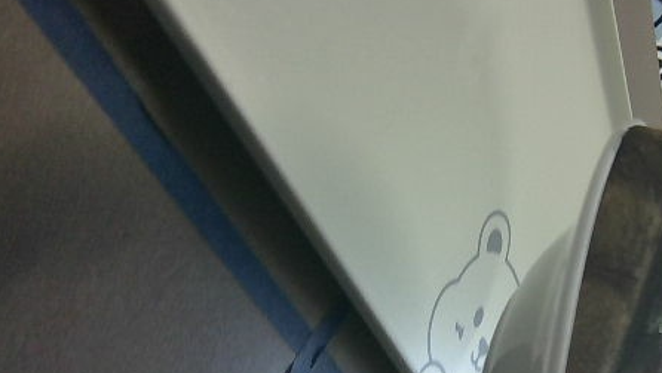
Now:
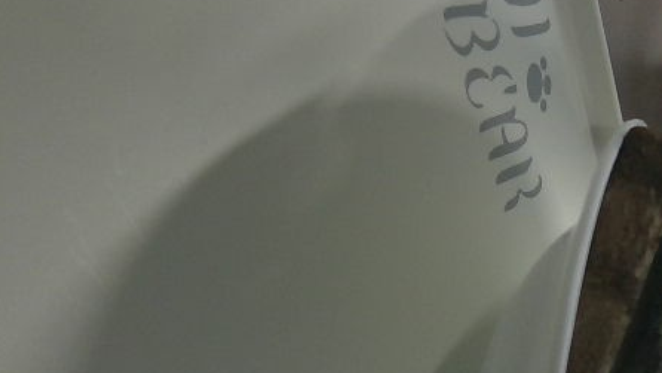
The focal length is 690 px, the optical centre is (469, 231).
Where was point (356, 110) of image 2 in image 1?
out of view
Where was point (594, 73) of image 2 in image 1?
out of view
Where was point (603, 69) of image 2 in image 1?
out of view
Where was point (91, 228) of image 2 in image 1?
out of view
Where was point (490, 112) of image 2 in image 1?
out of view
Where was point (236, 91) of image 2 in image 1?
out of view
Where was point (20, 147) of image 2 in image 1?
out of view
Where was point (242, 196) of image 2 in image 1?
out of view
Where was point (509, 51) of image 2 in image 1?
out of view
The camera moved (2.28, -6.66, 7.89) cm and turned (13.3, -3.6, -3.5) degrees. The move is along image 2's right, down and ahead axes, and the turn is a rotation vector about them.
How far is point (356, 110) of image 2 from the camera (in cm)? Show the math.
Same point in image 1: out of view, so can't triangulate
Depth by eye ≈ 18.3 cm
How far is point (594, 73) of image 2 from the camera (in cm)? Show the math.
Same point in image 1: out of view, so can't triangulate
Depth by eye ≈ 28.9 cm
